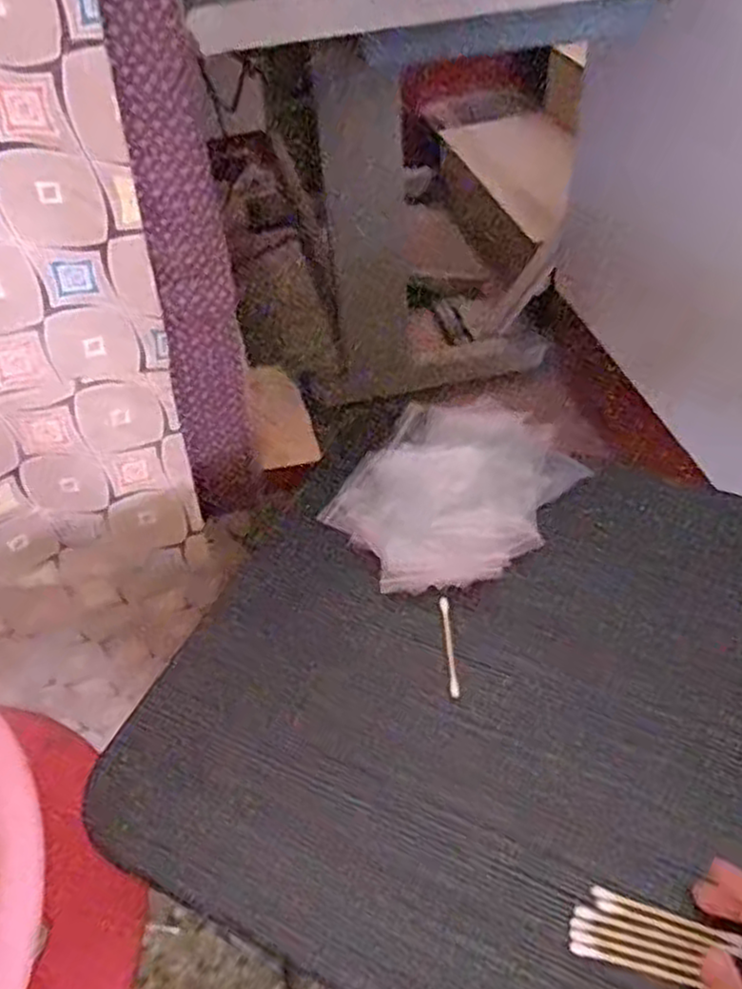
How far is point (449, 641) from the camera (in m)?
0.466
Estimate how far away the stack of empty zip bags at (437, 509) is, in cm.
55.4
